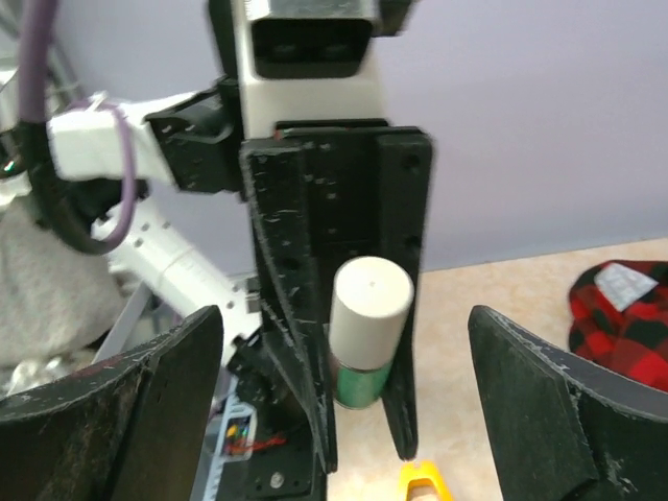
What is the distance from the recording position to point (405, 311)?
0.13 meters

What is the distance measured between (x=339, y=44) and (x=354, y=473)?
0.45 meters

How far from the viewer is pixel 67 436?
0.228 ft

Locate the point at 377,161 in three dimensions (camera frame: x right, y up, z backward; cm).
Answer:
(1.7, 3.4, -17.5)

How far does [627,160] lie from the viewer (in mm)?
679

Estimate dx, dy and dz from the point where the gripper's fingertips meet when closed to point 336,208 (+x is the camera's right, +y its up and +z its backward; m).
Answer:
(-0.003, 0.039, -0.043)

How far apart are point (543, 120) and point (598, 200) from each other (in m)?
0.18

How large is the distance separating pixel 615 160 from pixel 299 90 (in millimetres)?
680

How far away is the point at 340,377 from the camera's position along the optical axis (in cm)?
16.2

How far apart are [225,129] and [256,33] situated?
14.3cm

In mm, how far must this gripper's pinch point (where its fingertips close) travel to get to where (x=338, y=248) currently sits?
58

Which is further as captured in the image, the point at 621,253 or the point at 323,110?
the point at 621,253

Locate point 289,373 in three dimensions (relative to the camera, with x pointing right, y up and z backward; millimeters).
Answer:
(-19, -54, -199)

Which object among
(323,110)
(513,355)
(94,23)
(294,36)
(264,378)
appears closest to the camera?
(513,355)

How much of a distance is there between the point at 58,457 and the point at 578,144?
752mm

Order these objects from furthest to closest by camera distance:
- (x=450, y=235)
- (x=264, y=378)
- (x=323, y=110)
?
(x=450, y=235) > (x=264, y=378) > (x=323, y=110)

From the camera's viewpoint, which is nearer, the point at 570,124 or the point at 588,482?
the point at 588,482

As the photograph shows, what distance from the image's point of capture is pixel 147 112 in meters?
0.34

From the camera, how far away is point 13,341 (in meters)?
0.62

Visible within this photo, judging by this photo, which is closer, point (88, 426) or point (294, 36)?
point (88, 426)

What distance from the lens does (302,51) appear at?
15.8 centimetres

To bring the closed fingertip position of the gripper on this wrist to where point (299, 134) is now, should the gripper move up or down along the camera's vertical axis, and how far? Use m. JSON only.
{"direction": "up", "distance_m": 0.066}

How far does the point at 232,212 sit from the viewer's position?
0.76m

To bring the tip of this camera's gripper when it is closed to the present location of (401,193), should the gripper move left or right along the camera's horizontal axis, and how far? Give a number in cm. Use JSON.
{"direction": "right", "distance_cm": 2.2}

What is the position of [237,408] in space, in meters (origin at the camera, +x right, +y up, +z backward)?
(-0.121, -0.200, -0.576)

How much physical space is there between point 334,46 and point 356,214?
0.07m

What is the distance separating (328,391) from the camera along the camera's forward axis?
0.17 metres
